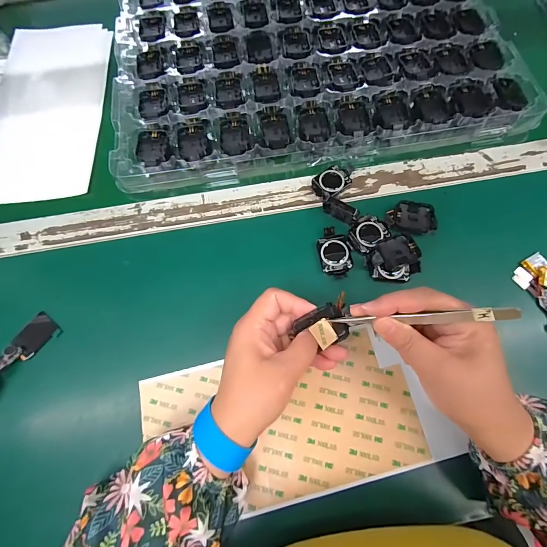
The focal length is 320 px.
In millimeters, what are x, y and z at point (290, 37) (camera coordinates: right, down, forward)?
(23, -309, 397)

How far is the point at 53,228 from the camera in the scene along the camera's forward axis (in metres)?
0.37

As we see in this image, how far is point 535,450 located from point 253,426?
18.5 centimetres

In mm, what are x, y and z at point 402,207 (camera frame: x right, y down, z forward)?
(142, -73, 342)

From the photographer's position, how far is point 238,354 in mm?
247

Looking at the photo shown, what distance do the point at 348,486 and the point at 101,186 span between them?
40.4 cm

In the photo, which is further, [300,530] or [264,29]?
[264,29]

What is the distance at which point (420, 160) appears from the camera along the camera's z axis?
1.196ft

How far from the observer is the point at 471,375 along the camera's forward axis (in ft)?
0.68

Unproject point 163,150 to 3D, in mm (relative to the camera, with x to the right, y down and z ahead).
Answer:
(-122, -139, 360)

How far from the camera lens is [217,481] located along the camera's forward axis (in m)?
0.24

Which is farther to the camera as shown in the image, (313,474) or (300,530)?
(300,530)

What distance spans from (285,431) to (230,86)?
1.255 feet

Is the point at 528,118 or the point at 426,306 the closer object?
the point at 426,306

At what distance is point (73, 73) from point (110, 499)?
0.51m

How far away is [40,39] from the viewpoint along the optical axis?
18.37 inches

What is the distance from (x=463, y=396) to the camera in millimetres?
210

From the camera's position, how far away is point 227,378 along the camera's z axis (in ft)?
0.81

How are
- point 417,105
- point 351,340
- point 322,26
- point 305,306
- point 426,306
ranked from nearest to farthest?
1. point 426,306
2. point 305,306
3. point 351,340
4. point 417,105
5. point 322,26

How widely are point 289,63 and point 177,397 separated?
1.310ft

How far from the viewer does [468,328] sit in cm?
20.9

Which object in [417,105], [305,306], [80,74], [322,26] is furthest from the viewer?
[80,74]

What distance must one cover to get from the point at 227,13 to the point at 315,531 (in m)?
0.61
